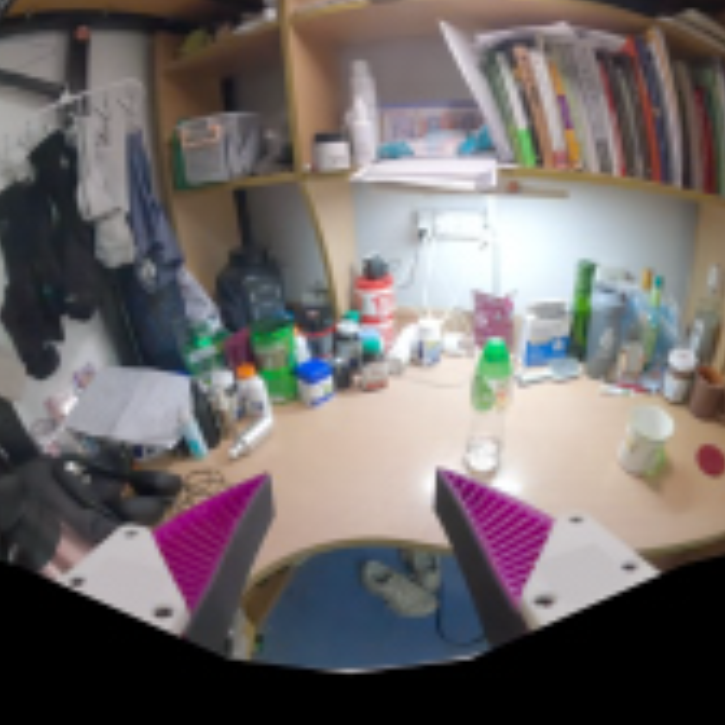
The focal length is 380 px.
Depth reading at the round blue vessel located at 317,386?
30.6 inches
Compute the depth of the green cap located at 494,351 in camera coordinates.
19.7 inches
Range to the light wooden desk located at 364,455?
26.0 inches
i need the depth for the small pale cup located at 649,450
18.5 inches
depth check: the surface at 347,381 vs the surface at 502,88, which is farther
The surface at 347,381
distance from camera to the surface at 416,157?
25.4 inches
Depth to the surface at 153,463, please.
25.5 inches
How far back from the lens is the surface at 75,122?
16.8 inches
